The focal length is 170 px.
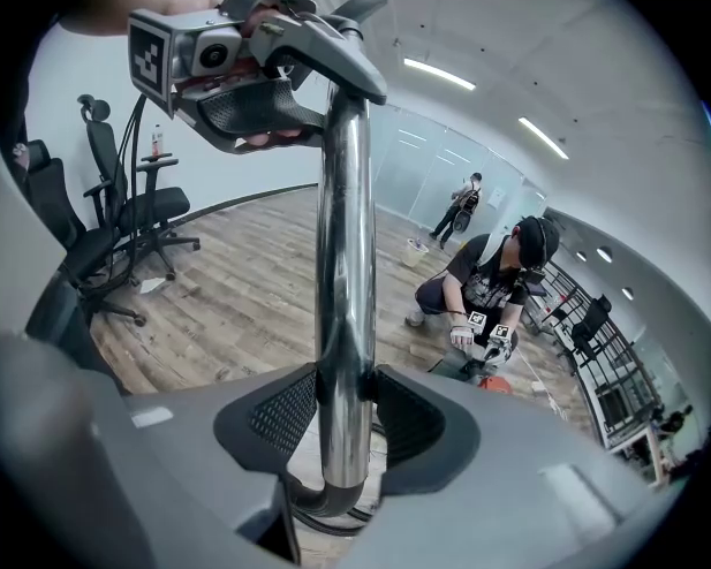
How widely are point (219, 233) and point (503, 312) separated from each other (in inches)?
92.46

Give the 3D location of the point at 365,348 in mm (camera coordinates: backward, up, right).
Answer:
(-100, -38, 6)

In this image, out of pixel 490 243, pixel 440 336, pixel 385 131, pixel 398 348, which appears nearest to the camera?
pixel 490 243

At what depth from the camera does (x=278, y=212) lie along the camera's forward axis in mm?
2108

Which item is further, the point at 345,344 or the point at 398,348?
the point at 398,348

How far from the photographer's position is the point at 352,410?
0.095 m

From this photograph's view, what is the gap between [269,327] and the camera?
0.906 meters

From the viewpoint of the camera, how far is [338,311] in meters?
0.099

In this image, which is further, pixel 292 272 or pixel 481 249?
pixel 292 272

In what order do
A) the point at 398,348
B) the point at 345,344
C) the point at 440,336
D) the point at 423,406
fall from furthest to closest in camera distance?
the point at 440,336 → the point at 398,348 → the point at 345,344 → the point at 423,406

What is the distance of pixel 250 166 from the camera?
1.851m

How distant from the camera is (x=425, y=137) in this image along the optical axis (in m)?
3.010

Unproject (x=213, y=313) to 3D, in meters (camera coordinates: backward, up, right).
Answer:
(-0.825, -0.174, -0.817)

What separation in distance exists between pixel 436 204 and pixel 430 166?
34.94 inches

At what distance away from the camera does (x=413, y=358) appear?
3.467ft

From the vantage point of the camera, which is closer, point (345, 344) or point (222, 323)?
point (345, 344)

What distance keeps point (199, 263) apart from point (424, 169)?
172.42 inches

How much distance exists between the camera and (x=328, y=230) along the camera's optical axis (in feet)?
0.338

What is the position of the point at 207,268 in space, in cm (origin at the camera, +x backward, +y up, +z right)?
(-103.5, 11.1, -108.2)

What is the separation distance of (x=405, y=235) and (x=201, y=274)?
2.924 meters

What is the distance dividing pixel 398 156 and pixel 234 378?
4.592 metres

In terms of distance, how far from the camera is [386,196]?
3.904 m

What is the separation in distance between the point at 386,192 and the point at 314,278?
349.0 cm
